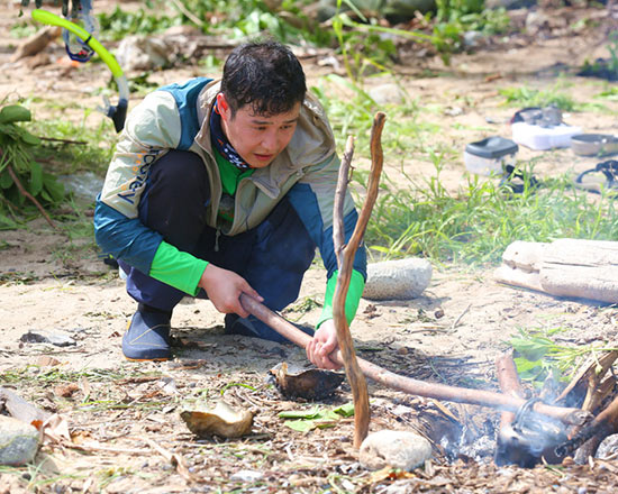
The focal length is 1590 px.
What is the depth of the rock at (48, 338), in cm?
564.8
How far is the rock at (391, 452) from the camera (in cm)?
382.6
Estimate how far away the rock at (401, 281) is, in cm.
657.8
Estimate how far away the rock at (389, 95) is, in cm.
1223.4
